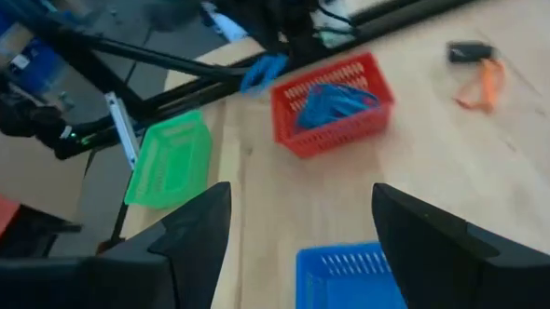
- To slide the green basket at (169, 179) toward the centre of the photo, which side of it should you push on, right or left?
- left
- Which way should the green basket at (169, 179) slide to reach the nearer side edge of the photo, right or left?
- left
